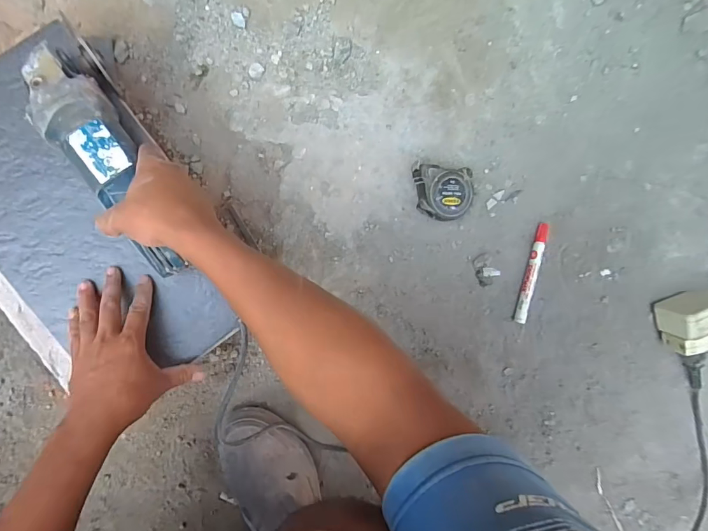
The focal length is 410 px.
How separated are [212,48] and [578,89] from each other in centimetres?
52.6

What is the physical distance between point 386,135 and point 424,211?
116 mm

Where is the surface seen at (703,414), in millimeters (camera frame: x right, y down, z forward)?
(515, 223, 677)

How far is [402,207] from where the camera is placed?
0.585 metres

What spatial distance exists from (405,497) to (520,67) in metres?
0.601

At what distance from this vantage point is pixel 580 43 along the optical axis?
0.638 m

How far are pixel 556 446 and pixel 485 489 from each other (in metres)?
0.522

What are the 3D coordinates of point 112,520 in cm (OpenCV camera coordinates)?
(-32.8, 34.5, 52.4)

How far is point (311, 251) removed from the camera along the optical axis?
1.900 feet

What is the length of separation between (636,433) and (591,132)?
463 mm

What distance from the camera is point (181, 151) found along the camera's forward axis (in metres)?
0.528

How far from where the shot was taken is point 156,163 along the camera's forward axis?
375mm

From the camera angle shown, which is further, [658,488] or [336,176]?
[658,488]

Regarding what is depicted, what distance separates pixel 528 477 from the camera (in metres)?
0.243

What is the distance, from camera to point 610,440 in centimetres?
67.7

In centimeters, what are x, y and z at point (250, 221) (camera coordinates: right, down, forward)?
(-14.5, -6.0, 55.7)

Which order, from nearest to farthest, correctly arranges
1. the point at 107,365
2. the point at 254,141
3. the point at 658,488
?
the point at 107,365 → the point at 254,141 → the point at 658,488

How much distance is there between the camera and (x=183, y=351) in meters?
0.459

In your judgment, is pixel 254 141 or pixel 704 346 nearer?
pixel 254 141

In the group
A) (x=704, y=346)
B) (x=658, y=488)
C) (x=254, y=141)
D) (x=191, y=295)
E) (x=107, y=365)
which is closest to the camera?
(x=107, y=365)

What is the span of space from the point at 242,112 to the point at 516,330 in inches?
19.70

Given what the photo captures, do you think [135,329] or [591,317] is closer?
[135,329]

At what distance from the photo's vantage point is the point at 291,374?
312mm
